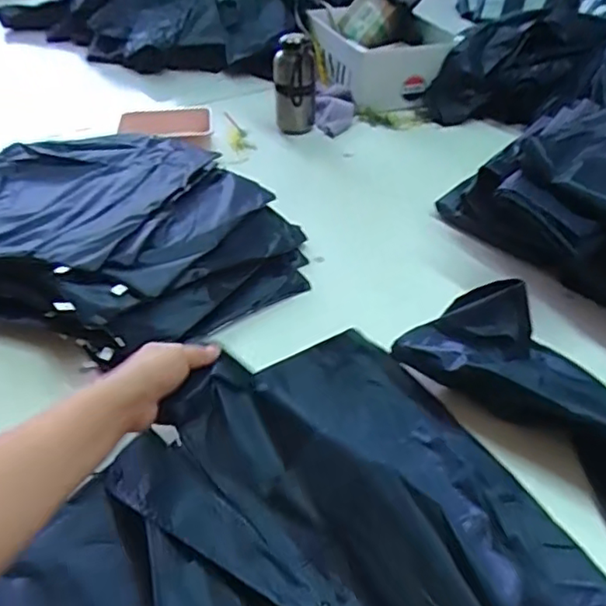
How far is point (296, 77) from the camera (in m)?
1.137
